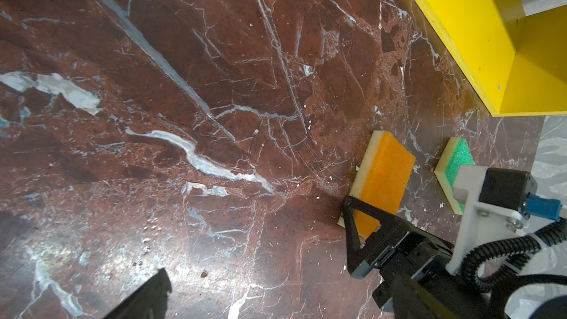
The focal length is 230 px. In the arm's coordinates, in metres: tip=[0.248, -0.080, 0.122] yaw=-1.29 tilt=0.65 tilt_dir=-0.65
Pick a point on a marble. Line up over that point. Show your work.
Marble: pixel (174, 93)
Going straight down, the gripper lands at: (208, 211)
Gap right in the image ~ -0.022 m
Gap up in the image ~ 0.087 m
Image right, in the arm's axes = (cos(yaw), sin(yaw)) = (cos(-1.29), sin(-1.29)) = (0.277, -0.961)
Image up, in the arm's axes = (-sin(yaw), cos(yaw)) = (0.961, 0.277)
Move = gap right * image right + gap up * image up = -0.022 * (0.277, -0.961) + 0.087 * (0.961, 0.277) = (0.078, 0.045) m
Target = tip + move = (0.248, -0.080) + (0.078, 0.045) = (0.326, -0.035) m
Length of the move = sqrt(0.078**2 + 0.045**2) = 0.090 m
Lined up already (within 0.02 m)? 0.090 >= 0.02, so no
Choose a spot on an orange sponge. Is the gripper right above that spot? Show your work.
Orange sponge: pixel (388, 161)
Going straight down, the gripper lands at: (208, 211)
Gap right in the image ~ 0.200 m
Gap up in the image ~ 0.029 m
Image right, in the arm's axes = (cos(yaw), sin(yaw)) = (cos(-1.29), sin(-1.29)) = (0.277, -0.961)
Image up, in the arm's axes = (-sin(yaw), cos(yaw)) = (0.961, 0.277)
Move = gap right * image right + gap up * image up = 0.200 * (0.277, -0.961) + 0.029 * (0.961, 0.277) = (0.083, -0.184) m
Target = tip + move = (0.248, -0.080) + (0.083, -0.184) = (0.331, -0.264) m
Length of the move = sqrt(0.083**2 + (-0.184)**2) = 0.202 m
Lined up (within 0.02 m)? 0.202 >= 0.02, so no
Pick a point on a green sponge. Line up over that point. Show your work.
Green sponge: pixel (456, 155)
Going straight down, the gripper lands at: (208, 211)
Gap right in the image ~ 0.370 m
Gap up in the image ~ 0.027 m
Image right, in the arm's axes = (cos(yaw), sin(yaw)) = (cos(-1.29), sin(-1.29)) = (0.277, -0.961)
Image up, in the arm's axes = (-sin(yaw), cos(yaw)) = (0.961, 0.277)
Move = gap right * image right + gap up * image up = 0.370 * (0.277, -0.961) + 0.027 * (0.961, 0.277) = (0.128, -0.348) m
Target = tip + move = (0.248, -0.080) + (0.128, -0.348) = (0.376, -0.428) m
Length of the move = sqrt(0.128**2 + (-0.348)**2) = 0.371 m
Lined up already (within 0.02 m)? 0.371 >= 0.02, so no
